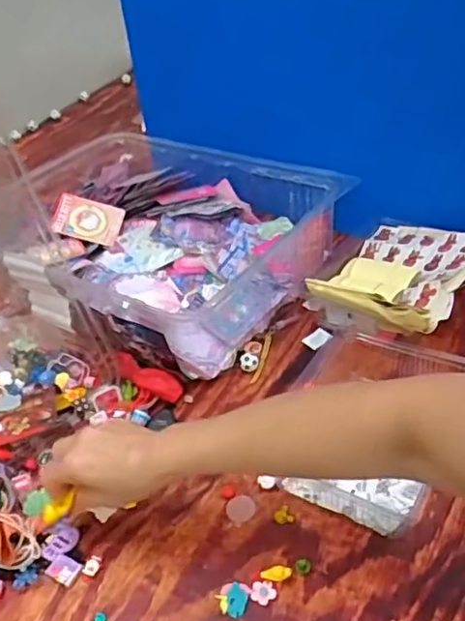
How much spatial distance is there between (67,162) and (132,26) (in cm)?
25.2

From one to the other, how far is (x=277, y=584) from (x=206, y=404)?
23.3cm

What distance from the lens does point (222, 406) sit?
660 mm

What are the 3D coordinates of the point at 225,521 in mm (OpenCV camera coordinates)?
(-6, 199, 541)

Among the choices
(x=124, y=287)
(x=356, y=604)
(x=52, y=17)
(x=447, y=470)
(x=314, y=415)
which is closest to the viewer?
(x=447, y=470)

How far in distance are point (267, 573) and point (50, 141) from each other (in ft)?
3.928

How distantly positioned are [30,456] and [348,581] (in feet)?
1.194

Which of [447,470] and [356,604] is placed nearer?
[447,470]

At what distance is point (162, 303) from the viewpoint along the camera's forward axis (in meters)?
0.735

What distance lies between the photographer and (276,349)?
721 millimetres

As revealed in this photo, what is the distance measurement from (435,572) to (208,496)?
0.728 ft

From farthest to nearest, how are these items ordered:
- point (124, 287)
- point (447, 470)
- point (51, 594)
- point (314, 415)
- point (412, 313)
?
point (124, 287) > point (412, 313) > point (51, 594) > point (314, 415) > point (447, 470)

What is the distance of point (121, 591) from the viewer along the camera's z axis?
505mm

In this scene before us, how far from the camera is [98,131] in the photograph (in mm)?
1484

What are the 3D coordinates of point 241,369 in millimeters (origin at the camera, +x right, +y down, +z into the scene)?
(11, 71, 695)

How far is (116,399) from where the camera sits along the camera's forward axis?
26.21 inches

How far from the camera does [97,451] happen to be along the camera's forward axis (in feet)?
1.612

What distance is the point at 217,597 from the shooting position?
0.483m

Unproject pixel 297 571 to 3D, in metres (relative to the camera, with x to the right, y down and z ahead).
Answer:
(0.056, 0.224, 0.485)

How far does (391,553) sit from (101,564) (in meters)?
0.260

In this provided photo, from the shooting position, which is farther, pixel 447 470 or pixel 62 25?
pixel 62 25

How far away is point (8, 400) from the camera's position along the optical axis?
65.3 cm

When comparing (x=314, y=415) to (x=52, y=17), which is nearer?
(x=314, y=415)
